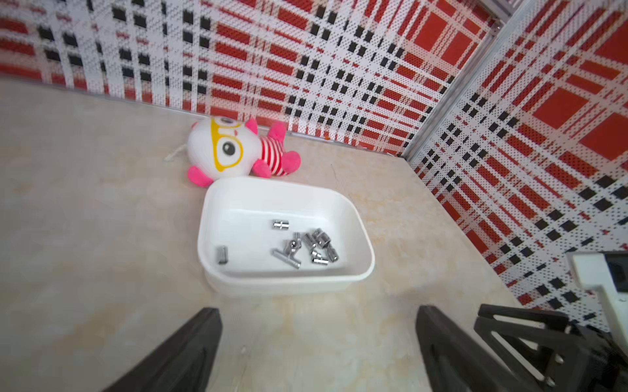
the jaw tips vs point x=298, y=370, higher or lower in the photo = higher
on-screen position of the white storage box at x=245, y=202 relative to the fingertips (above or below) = above
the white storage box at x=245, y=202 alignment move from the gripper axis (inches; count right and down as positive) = (-4.7, 3.5)
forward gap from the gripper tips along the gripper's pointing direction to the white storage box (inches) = 10.3
